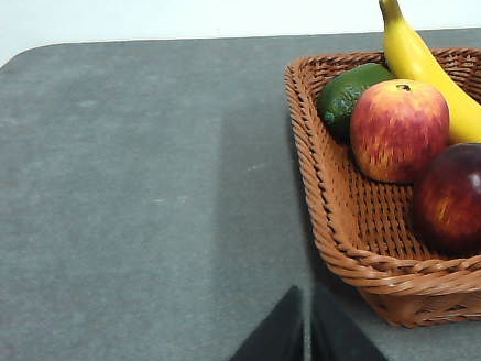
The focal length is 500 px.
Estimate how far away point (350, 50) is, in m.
0.66
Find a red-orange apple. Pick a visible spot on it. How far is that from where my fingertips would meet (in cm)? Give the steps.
Where the fingertips would meet: at (311, 300), depth ≈ 12.3 cm
Red-orange apple: at (401, 113), depth ≈ 32.9 cm
Forward = object depth - fingertip depth = 32.9 - 12.3 = 20.6 cm
Right of the fingertips ≈ 6.1 cm
Down from the fingertips ≈ -7.3 cm
Total distance = √(forward² + right² + down²) = √(20.6² + 6.1² + (-7.3)²) = 22.7 cm
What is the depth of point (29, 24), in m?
0.67
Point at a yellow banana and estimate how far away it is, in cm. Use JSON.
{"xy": [411, 58], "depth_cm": 41.1}
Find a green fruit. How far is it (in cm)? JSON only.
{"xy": [337, 99], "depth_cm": 39.3}
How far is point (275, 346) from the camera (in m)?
0.09
